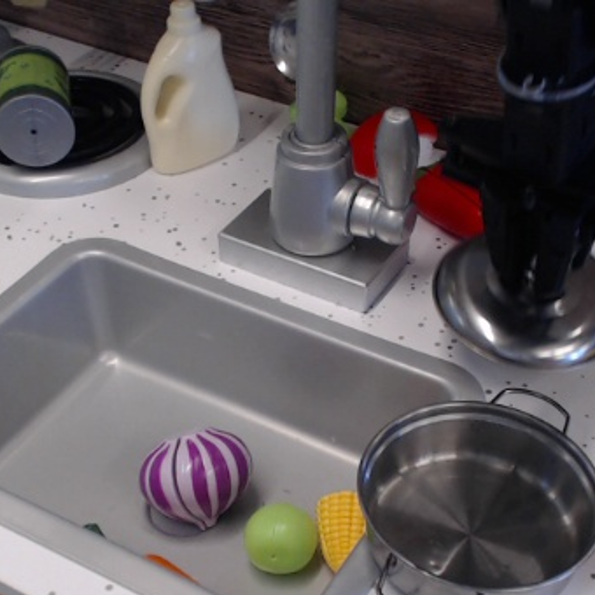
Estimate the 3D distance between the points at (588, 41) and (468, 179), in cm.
9.5
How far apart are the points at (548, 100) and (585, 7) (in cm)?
3.5
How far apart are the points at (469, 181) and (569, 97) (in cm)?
8.4
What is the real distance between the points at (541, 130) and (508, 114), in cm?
1.5
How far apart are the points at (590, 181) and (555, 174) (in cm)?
1.5
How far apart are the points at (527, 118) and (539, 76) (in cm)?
2.1
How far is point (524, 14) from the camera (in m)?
0.38
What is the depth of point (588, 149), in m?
0.44
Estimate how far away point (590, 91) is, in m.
0.40
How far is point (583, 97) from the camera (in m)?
0.40
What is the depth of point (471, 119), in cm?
46.0
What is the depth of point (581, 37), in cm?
38.1
